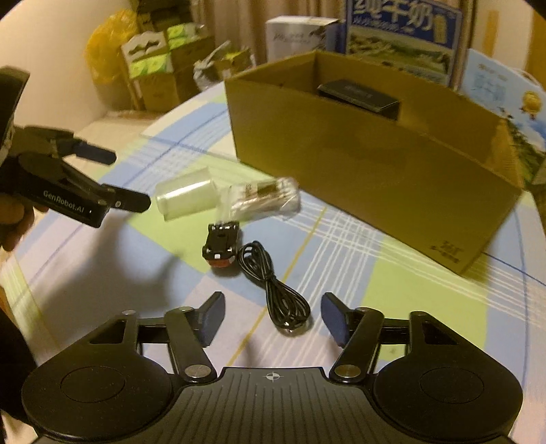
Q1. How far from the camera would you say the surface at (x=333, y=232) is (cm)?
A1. I'd estimate 27.3 cm.

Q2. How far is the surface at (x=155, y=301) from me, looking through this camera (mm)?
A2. Roughly 226 mm.

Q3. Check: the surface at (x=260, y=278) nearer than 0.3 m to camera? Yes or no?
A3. yes

